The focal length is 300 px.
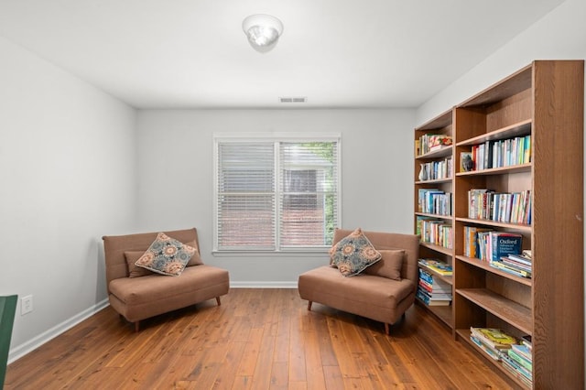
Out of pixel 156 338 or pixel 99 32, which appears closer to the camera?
pixel 99 32

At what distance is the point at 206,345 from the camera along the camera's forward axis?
8.39 feet

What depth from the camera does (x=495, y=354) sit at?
2.18 metres

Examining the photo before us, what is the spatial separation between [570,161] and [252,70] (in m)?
2.50

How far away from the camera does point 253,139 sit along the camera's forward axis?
162 inches

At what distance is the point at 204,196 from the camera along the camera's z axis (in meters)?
4.12

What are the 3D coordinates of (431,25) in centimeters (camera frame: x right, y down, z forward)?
(97, -119, 209)

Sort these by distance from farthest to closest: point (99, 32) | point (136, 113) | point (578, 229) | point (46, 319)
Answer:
point (136, 113) → point (46, 319) → point (99, 32) → point (578, 229)

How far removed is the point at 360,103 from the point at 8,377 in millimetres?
4199

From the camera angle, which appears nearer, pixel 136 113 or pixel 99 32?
pixel 99 32

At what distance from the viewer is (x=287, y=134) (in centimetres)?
410

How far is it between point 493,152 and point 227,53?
7.49ft

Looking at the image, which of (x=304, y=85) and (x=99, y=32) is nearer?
(x=99, y=32)

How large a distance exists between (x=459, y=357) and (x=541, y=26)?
249 cm

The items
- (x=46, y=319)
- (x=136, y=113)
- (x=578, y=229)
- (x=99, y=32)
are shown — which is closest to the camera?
(x=578, y=229)

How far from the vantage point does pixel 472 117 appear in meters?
2.64

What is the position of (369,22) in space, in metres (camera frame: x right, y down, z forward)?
(0.53, -1.19, 2.06)

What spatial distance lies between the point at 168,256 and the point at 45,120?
1.71 metres

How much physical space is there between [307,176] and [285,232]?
0.84m

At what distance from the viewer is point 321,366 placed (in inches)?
88.0

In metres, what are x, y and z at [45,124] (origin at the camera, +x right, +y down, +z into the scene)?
(-2.19, -0.63, 2.63)

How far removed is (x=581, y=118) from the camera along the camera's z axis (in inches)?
69.5

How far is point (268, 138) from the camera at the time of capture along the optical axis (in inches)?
162
